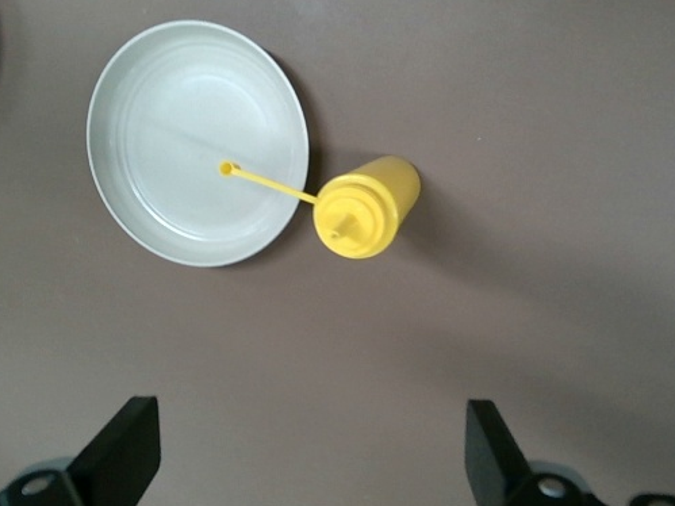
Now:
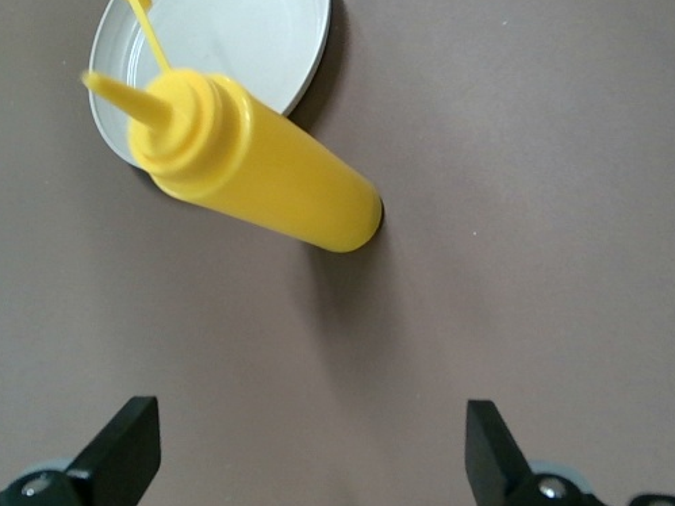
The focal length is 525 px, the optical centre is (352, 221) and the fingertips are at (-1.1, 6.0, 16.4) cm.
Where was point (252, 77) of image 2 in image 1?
[246, 147]
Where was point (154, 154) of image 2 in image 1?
[359, 245]
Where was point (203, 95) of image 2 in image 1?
[368, 200]
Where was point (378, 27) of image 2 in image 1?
[313, 56]
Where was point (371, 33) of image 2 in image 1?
[312, 65]
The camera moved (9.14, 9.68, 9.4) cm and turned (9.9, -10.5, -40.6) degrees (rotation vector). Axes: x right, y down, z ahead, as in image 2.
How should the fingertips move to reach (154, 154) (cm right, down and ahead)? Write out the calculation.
Match in image 1: (359, 245)
Lens distortion: small
With the camera's turn undone = (359, 245) rotated by (-9.9, 10.5, 40.6) degrees = (400, 364)
Shift in x = 400 - 154 = 246 px
Pixels from centre = 400 - 352 = 48 px
Depth = (focal length * move right - pixels from centre * move ahead) / shift = (525 * 9.14 - 48 * 9.4) / 246 = (4798.5 - 451.2) / 246 = 4347.3 / 246 = 17.7 cm
Right of the camera = (x - centre x) * depth / focal length = (154 - 352) * 17.7 / 525 = -6.7 cm
Down from the camera = (y - centre y) * depth / focal length = (154 - 221) * 17.7 / 525 = -2.3 cm
From the fingertips = (right, down, depth) - fingertips = (-6.7, -2.3, 17.7) - (-1.1, 6.0, 16.4) = (-5.6, -8.3, 1.3) cm
Would closing now pinch that exact spot? no
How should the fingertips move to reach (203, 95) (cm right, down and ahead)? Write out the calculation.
Match in image 1: (368, 200)
Lens distortion: small
With the camera's turn undone = (368, 200) rotated by (-9.9, 10.5, 40.6) degrees = (437, 334)
Shift in y = 334 - 95 = 239 px
Pixels from centre = 334 - 221 = 113 px
Depth = (focal length * move down - pixels from centre * move ahead) / shift = (525 * 9.68 - 113 * 9.4) / 239 = (5082 - 1062.2) / 239 = 4019.8 / 239 = 16.8 cm
Right of the camera = (x - centre x) * depth / focal length = (203 - 352) * 16.8 / 525 = -4.8 cm
Down from the camera = (y - centre y) * depth / focal length = (95 - 221) * 16.8 / 525 = -4.0 cm
From the fingertips = (right, down, depth) - fingertips = (-4.8, -4.0, 16.8) - (-1.1, 6.0, 16.4) = (-3.7, -10.0, 0.4) cm
Would closing now pinch that exact spot? no
